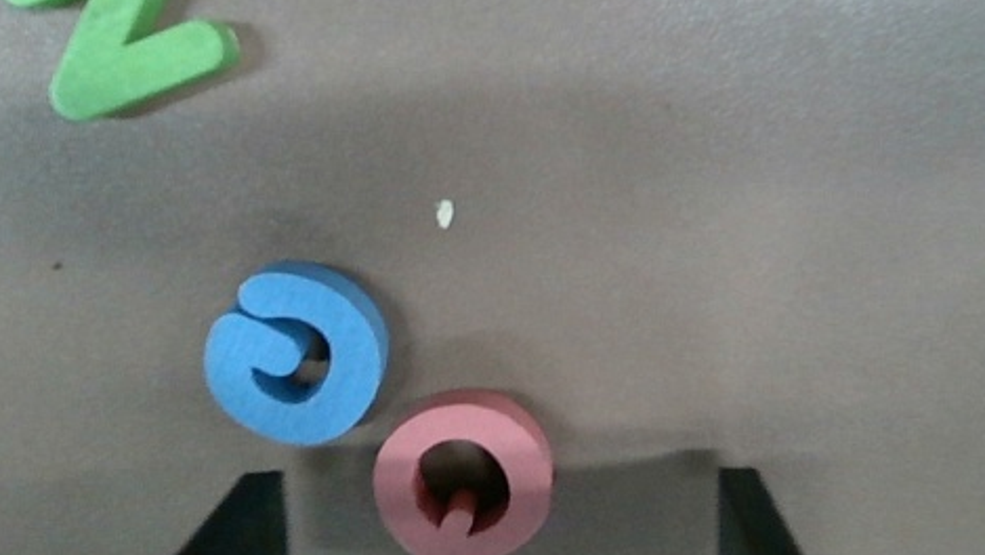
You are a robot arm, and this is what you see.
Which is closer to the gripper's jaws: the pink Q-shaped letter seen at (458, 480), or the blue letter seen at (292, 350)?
The pink Q-shaped letter is the nearer one.

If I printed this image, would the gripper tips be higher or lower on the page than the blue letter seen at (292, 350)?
The gripper tips are lower in the image.

